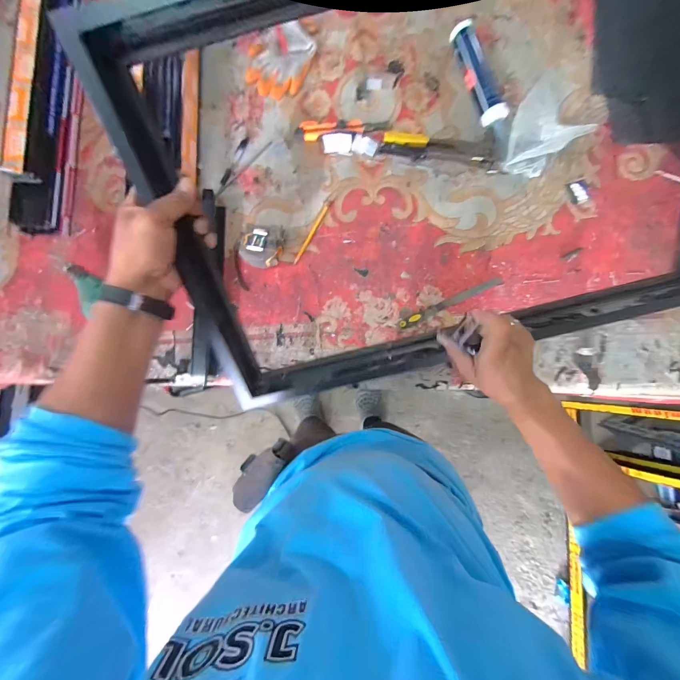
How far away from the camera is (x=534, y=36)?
0.703 metres

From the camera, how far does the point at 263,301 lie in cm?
65.0

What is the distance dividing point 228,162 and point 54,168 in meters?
0.350

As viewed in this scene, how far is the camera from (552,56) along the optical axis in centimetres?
70.1

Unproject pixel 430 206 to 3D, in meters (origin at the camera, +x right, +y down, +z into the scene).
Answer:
(0.191, -0.283, 0.665)

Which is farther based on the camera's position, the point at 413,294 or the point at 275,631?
the point at 413,294

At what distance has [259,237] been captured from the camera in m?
0.614

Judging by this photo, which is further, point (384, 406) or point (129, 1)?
point (384, 406)

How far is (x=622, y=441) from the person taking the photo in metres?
1.269

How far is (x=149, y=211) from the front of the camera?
301 mm

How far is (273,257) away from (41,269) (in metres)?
0.513

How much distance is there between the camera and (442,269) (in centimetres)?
65.1

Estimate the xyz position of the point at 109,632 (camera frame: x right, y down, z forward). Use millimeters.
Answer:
(-163, 207, 222)

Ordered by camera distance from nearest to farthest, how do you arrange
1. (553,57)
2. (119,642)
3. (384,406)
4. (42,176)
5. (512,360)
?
1. (119,642)
2. (512,360)
3. (42,176)
4. (553,57)
5. (384,406)

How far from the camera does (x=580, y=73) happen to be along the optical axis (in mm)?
699

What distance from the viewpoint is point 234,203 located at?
0.678m

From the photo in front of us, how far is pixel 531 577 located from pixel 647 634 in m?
1.379

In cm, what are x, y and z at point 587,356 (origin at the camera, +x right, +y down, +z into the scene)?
(48.7, 3.3, 61.8)

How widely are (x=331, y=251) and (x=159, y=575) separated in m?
1.488

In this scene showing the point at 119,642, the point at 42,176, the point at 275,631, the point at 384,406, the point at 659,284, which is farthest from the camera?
the point at 384,406

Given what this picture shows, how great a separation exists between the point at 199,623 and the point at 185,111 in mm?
826

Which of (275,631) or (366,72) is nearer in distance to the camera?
(275,631)

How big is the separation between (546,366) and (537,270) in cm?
19.8
